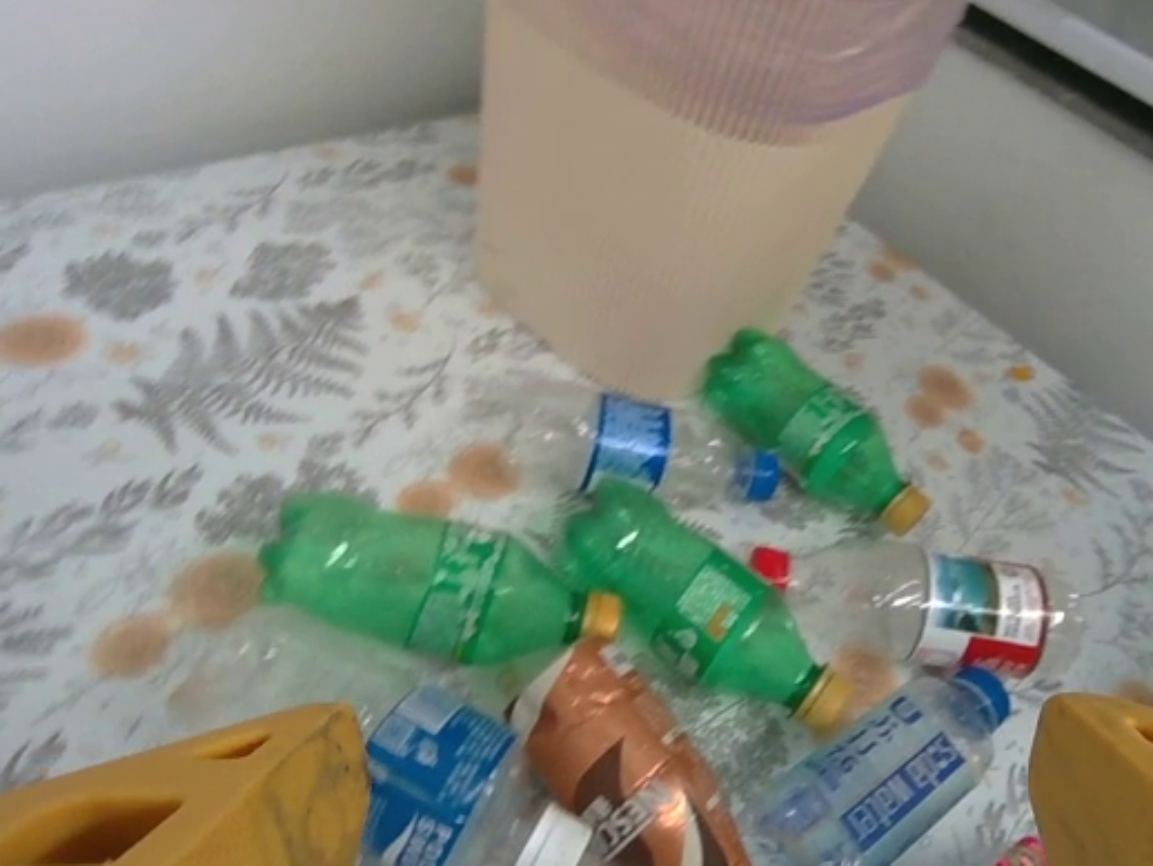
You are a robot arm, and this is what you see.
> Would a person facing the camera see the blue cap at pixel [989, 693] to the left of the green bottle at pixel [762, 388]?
yes
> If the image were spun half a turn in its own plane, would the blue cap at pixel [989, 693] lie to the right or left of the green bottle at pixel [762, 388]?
left
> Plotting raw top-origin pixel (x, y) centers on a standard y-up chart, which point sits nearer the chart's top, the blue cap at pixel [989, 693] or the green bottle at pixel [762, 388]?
the blue cap
